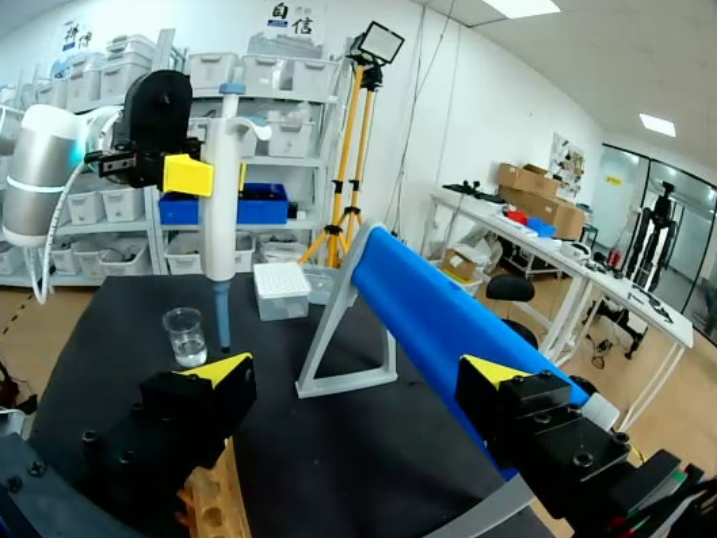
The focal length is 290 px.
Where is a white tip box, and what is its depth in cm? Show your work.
Pixel: (281, 289)
Endpoints: (255, 291), (311, 291)
Span in the image = 311 - 255 = 56 px
Physical span ≈ 11.1 cm
Depth = focal length * physical span / span in the image = 290 * 11.1 / 56 = 57.5 cm
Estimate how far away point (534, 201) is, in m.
2.614
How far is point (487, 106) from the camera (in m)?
2.586
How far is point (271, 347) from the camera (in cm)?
48.2
